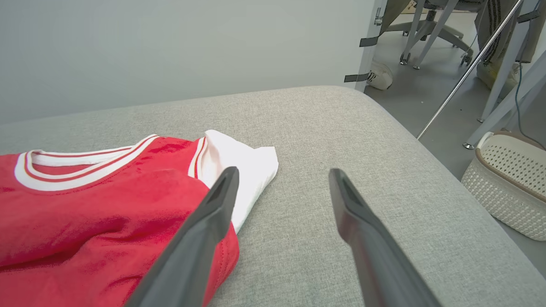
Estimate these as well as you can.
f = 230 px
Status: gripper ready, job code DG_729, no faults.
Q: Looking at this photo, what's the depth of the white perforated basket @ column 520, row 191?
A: Roughly 502 mm from the viewpoint.
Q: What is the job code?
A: The job code is DG_729.
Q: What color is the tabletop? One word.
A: Gray
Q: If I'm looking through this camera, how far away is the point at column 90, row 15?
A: About 452 mm from the camera.
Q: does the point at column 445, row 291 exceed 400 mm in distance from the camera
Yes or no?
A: No.
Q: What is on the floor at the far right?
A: A light-colored basket with holes
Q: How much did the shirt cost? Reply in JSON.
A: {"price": null, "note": "can't tell from the photo"}
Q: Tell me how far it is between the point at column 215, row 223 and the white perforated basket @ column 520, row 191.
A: Looks like 738 mm.
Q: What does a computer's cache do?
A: It keeps frequently used data close at hand so it can be accessed faster.
